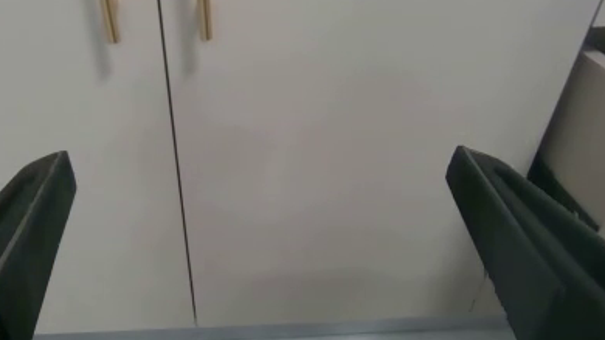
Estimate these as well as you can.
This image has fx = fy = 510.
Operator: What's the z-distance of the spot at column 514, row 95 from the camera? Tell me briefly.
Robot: Roughly 54.7cm from the viewpoint.
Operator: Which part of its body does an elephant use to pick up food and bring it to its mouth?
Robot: An elephant uses its trunk to pick up food and bring it to its mouth.
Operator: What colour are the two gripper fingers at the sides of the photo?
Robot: Dark grey or black
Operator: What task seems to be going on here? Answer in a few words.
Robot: Possibly approaching a cupboard
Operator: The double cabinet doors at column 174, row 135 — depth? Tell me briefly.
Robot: I'd say 51.1cm.
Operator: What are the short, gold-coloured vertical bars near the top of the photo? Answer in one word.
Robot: Handles
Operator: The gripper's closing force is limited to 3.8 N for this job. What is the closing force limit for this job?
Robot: The closing force is limited to 3.8 N.
